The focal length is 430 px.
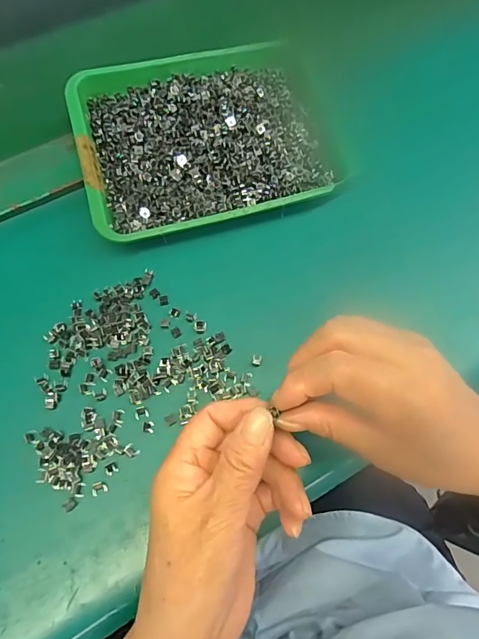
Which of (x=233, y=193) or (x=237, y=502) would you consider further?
(x=233, y=193)

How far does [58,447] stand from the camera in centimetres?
28.2

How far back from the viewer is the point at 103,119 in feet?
1.205

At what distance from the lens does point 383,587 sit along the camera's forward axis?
14.62 inches

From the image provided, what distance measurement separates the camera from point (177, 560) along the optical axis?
20.0 cm

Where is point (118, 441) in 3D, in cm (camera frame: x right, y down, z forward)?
(-8.0, 8.0, 28.6)

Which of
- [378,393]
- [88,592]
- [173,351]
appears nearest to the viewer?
[378,393]

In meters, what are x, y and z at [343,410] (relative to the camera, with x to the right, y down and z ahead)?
(0.053, 0.046, 0.220)

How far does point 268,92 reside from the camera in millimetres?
377

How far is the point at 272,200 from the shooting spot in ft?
1.124

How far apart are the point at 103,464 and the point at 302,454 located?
0.132 m

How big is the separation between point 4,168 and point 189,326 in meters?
0.215

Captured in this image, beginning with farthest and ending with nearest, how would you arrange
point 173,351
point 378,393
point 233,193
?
point 233,193 > point 173,351 > point 378,393

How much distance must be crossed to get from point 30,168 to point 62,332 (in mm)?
157

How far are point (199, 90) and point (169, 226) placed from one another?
132 millimetres

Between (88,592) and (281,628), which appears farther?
(281,628)

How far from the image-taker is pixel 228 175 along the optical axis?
34.4 centimetres

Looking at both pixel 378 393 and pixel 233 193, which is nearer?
pixel 378 393

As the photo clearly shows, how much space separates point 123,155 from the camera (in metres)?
0.351

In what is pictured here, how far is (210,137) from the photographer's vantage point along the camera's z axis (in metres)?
0.356

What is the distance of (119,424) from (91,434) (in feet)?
0.062

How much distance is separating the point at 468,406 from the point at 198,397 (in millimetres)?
165

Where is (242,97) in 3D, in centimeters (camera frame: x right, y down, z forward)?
(0.3, -19.1, 37.3)
